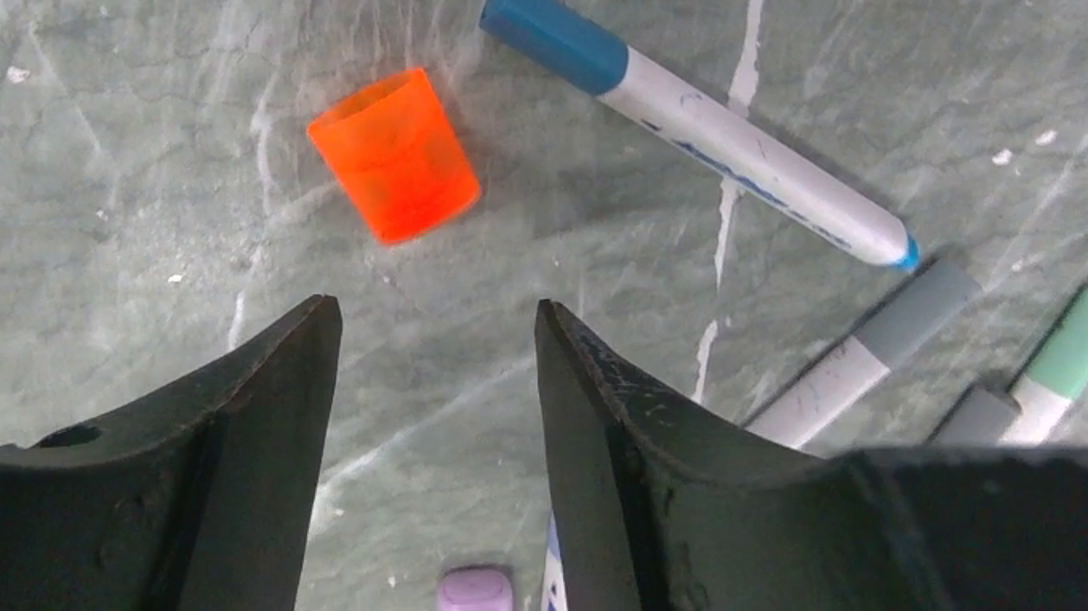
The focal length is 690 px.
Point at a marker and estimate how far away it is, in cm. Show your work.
Location: (530, 19)
Edge pixels: (689, 154), (719, 105)
Apparent size = √((719 − 689)² + (154 − 105)²) = 57 px
True size ≈ 1.2 cm
Distance from the camera = focal length × true size ÷ apparent size = 690 × 1.2 ÷ 57 = 14.5 cm
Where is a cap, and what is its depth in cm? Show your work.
Location: (384, 138)
Edge pixels: (343, 185), (453, 130)
Apparent size = √((453 − 343)² + (185 − 130)²) = 123 px
True size ≈ 2.6 cm
Distance from the camera = focal length × true size ÷ apparent size = 690 × 2.6 ÷ 123 = 14.6 cm
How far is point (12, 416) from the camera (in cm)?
18.1
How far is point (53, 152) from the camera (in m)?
0.150
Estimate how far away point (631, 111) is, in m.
0.148
